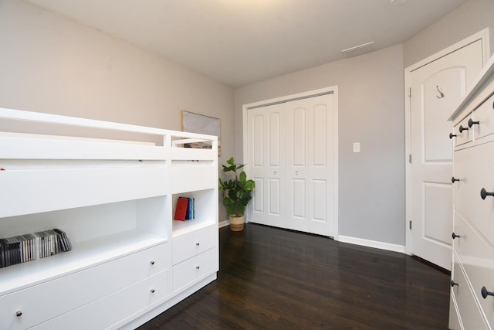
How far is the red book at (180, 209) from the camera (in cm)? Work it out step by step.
Edges: (183, 197), (179, 221)
Actual size ≈ 23.9 cm
Apparent size = √((183 − 179)² + (221 − 197)²) = 24 px
Focal length ≈ 210 px
Distance = focal length × actual size / apparent size = 210 × 23.9 / 24 = 209.1 cm
